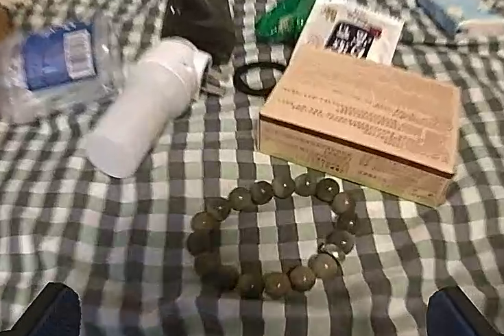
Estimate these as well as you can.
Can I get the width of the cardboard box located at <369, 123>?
103 millimeters

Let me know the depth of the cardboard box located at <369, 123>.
211 millimeters

